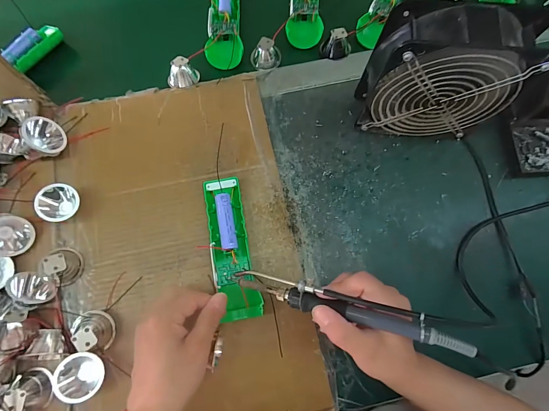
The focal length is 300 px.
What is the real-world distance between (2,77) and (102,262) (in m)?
0.227

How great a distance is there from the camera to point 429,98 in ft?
1.022

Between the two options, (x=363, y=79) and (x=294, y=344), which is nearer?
(x=294, y=344)

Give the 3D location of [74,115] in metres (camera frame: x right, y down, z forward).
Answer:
(-0.255, -0.115, 0.373)

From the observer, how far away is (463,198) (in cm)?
36.8

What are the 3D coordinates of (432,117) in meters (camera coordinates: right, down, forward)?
(0.177, -0.099, 0.340)

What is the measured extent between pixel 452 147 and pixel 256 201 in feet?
0.847

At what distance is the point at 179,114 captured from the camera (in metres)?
0.384

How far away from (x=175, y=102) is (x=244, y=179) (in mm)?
136

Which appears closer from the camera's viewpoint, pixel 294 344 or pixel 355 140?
pixel 294 344

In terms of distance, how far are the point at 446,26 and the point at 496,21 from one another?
3.8 centimetres

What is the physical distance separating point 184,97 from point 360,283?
1.019ft

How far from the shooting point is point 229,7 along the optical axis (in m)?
0.406

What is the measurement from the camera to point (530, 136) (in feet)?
1.208

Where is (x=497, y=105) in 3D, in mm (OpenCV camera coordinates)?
(224, -100, 307)

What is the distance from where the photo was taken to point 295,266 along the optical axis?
13.57 inches

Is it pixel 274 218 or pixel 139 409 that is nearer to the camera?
pixel 139 409

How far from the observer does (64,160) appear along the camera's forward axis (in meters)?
0.360

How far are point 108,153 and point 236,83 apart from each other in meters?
0.186

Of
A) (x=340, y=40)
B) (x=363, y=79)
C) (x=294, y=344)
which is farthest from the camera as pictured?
(x=340, y=40)

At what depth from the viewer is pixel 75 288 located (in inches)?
12.79

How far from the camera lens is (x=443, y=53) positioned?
0.843 feet

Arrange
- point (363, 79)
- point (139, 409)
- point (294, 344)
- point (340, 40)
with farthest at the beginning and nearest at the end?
1. point (340, 40)
2. point (363, 79)
3. point (294, 344)
4. point (139, 409)
